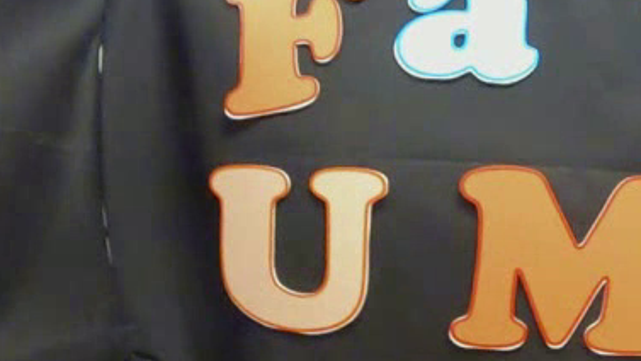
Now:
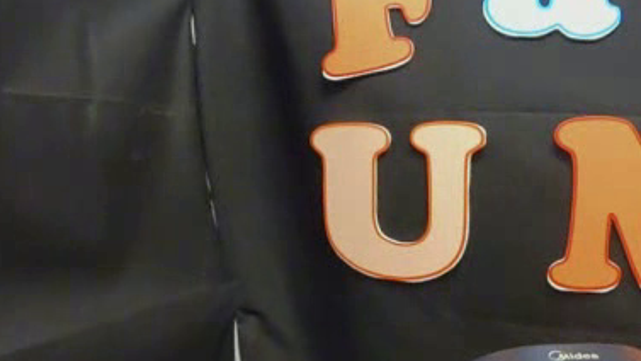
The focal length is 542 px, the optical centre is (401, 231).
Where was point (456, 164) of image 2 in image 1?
[356, 213]
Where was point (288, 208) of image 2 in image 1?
[187, 250]
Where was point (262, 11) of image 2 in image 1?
[173, 41]
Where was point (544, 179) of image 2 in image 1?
[449, 231]
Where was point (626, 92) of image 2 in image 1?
[539, 140]
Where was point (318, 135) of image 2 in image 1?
[217, 177]
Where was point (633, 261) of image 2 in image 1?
[540, 318]
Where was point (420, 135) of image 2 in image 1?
[321, 181]
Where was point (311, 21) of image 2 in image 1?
[219, 55]
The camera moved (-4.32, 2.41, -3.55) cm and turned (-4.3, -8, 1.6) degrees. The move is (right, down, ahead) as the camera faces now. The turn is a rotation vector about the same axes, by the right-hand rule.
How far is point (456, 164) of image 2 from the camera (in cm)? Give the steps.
Match in image 1: (356, 213)
Lens distortion: too large to triangulate
Depth by eye: about 81.4 cm
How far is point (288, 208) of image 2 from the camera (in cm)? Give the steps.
Match in image 1: (187, 250)
Lens distortion: too large to triangulate
Depth by eye: about 94.4 cm
